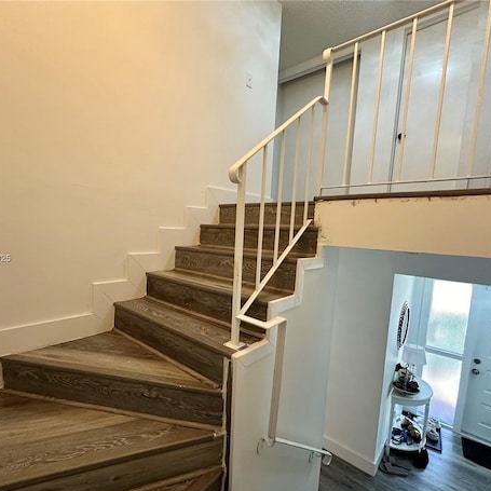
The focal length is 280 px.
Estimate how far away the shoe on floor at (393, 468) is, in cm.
329.1
